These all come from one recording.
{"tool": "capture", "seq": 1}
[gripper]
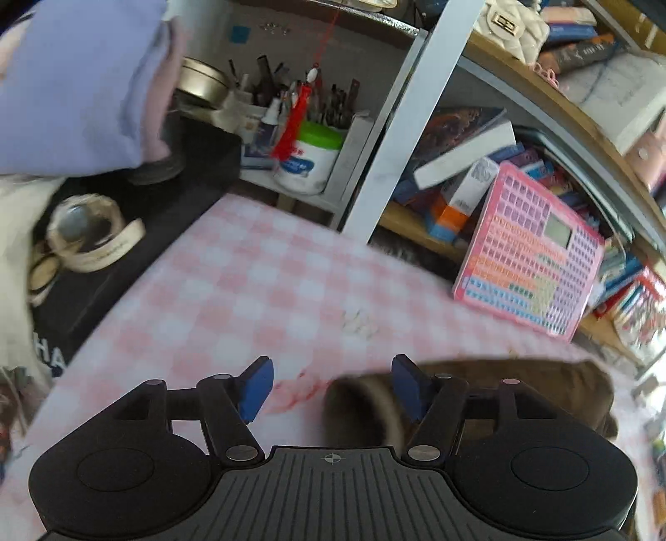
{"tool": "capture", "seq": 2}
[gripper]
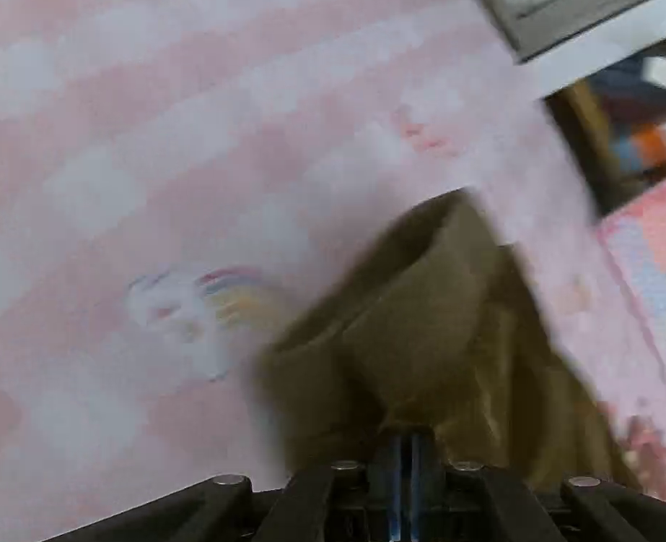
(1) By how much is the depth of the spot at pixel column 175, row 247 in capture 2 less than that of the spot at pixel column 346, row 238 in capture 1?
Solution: 10.3 inches
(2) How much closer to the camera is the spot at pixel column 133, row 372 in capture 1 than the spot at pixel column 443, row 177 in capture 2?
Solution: 5.2 inches
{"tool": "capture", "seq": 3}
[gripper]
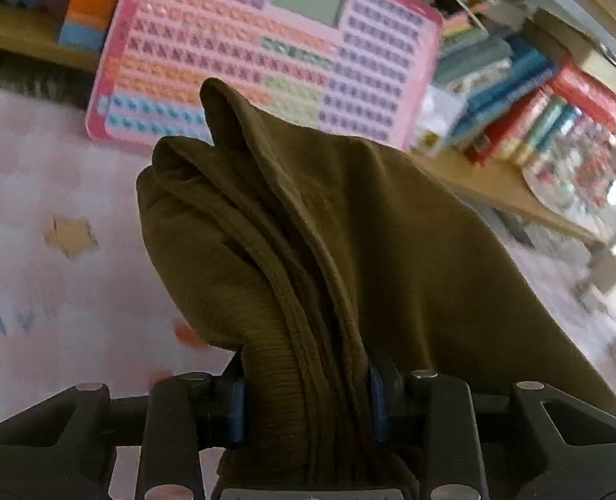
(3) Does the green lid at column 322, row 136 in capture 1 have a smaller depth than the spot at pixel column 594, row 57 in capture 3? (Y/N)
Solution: Y
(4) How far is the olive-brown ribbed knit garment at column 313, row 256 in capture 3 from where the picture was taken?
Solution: about 5.5 inches
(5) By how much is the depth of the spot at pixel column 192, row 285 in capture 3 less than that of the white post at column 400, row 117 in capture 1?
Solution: 7.3 inches
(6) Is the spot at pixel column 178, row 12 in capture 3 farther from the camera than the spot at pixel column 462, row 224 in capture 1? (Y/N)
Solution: N
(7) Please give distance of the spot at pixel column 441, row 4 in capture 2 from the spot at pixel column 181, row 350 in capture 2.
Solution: about 14.5 inches
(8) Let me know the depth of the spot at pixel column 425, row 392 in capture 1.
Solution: about 3.9 inches
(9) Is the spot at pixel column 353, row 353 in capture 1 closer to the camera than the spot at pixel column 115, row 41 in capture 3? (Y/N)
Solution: Y
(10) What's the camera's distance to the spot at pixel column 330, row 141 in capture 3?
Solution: about 6.5 inches
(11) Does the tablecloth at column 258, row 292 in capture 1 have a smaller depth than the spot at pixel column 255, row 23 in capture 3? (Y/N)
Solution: Y
